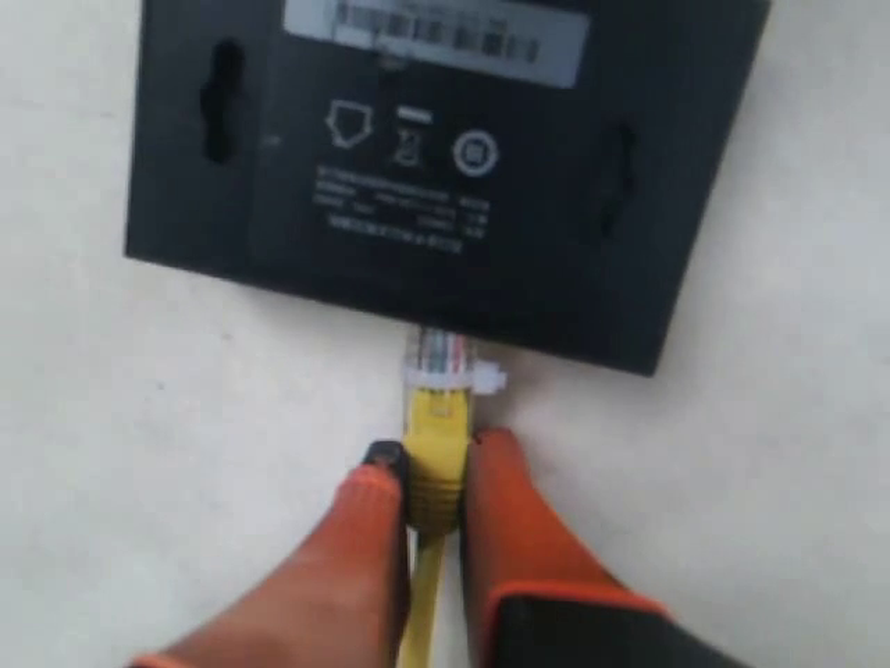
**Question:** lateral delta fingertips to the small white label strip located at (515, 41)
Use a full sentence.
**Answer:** Lining my fingers up with the small white label strip located at (515, 41) takes a sideways move of 1.0 cm to the right.

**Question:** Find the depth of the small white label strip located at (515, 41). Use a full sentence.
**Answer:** The camera is separated from the small white label strip located at (515, 41) by 9.2 cm.

